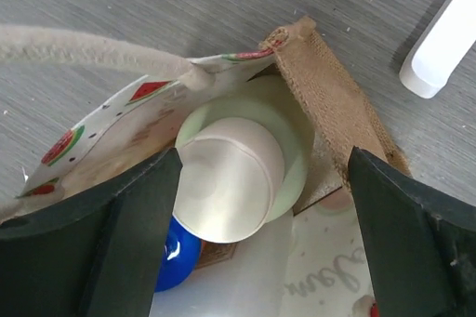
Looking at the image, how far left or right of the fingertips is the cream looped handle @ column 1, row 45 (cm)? left: 6.1
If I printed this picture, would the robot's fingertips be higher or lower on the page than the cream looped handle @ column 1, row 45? lower
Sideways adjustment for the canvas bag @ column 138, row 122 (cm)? left: 6.8
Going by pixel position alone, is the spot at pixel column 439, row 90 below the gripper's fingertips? no
